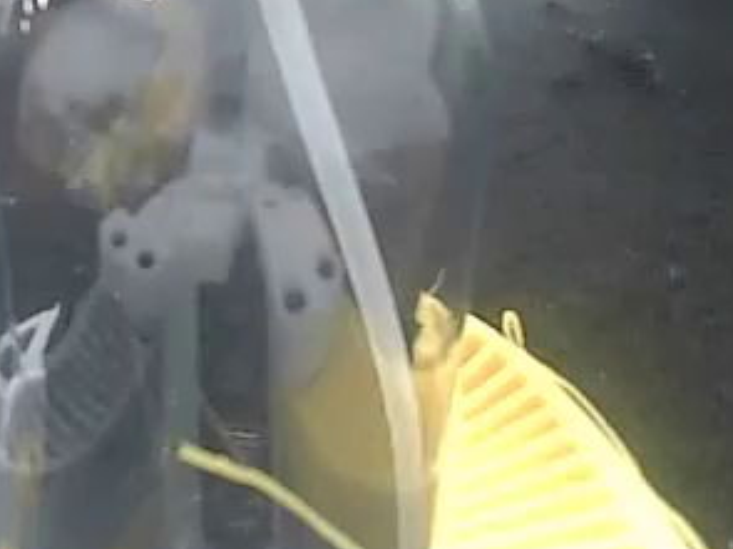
Q: Estimate the distance between the camera and the surface at (669, 162). Give it in inches.
A: About 13.0 in
Q: Depth comparison between the surface at (567, 50) and the surface at (659, 157): which is farther?
A: The surface at (567, 50)
Q: Figure out whether the surface at (647, 115) or the surface at (726, 408) is nearer the camera.
A: The surface at (726, 408)
